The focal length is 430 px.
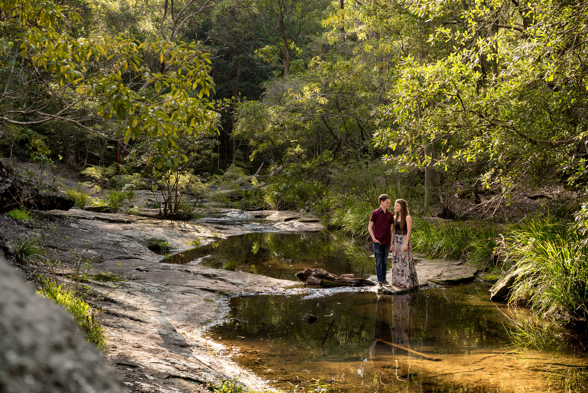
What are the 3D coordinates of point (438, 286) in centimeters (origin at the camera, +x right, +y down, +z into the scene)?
(314, 194, 918)

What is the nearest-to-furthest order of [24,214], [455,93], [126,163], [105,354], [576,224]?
[105,354]
[576,224]
[455,93]
[24,214]
[126,163]

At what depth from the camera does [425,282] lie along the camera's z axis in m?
9.24

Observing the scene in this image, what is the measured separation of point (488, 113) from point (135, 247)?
29.2 ft

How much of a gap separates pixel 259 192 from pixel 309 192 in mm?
4473

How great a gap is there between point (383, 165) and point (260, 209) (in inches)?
356

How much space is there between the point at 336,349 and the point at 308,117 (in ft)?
48.1

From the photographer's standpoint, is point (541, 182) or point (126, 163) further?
point (126, 163)

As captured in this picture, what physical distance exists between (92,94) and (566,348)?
6.20 m

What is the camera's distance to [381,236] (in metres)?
8.63

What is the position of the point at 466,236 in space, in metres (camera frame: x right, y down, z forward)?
(4.56, 1.06, 11.17)

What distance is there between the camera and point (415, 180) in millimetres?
16448

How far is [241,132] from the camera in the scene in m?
23.5

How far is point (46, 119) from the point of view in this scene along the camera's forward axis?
14.2ft

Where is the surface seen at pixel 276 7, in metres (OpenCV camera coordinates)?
(-1.27, -13.53, 30.25)

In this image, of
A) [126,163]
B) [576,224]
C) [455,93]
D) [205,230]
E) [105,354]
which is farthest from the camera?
[126,163]

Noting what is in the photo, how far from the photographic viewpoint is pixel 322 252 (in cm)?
1308

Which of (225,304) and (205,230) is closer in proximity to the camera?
(225,304)

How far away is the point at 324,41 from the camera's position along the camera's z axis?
28.7 metres

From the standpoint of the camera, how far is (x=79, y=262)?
5211mm

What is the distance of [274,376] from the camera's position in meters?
4.71

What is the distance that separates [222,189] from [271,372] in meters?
22.5

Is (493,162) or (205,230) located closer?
(493,162)
